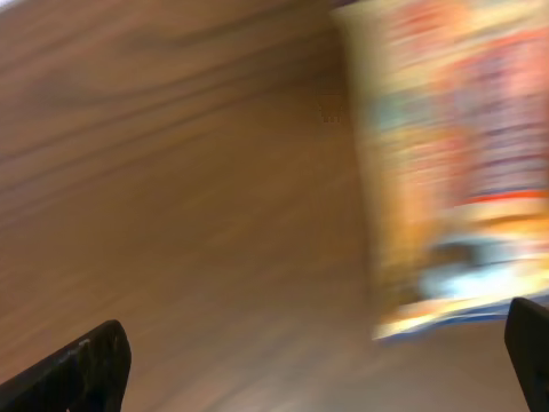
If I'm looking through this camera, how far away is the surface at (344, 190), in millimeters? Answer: 245mm or so.
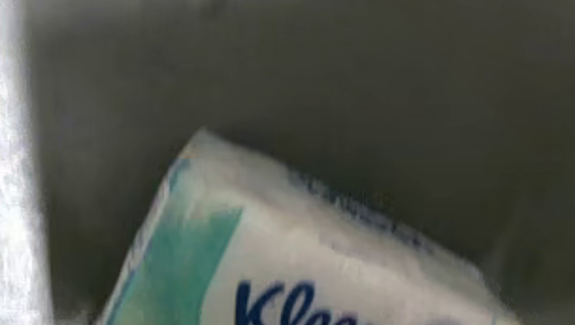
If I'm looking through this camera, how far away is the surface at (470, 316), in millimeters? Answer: 72mm or so.
